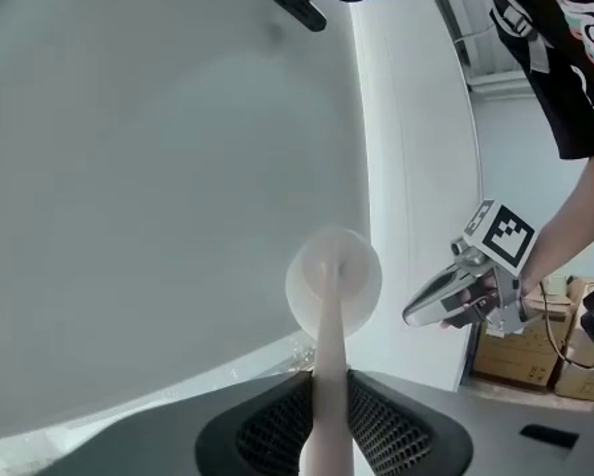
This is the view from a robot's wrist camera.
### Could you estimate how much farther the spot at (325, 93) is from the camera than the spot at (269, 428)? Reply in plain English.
In this image, the spot at (325, 93) is behind the spot at (269, 428) by roughly 25.2cm.

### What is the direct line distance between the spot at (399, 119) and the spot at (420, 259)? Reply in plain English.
The real-world distance between the spot at (399, 119) and the spot at (420, 259) is approximately 30.0cm.

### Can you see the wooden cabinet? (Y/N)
N.

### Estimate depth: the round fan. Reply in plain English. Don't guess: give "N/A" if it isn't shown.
N/A

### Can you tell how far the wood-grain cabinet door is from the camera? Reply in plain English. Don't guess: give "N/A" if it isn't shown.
N/A

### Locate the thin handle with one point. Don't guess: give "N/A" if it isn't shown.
(329, 402)

